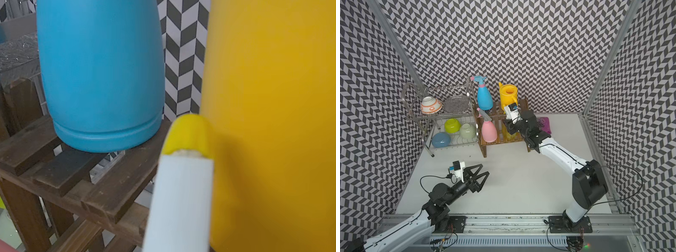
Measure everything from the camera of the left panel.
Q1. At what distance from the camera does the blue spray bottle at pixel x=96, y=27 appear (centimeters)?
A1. 16.2 cm.

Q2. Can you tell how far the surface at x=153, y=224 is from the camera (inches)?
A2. 2.8 in.

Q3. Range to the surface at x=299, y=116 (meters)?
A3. 0.097 m.

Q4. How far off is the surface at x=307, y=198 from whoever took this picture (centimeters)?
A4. 10.4 cm.

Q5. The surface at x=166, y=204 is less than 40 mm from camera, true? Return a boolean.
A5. False

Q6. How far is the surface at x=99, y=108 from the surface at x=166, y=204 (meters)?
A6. 0.116 m.

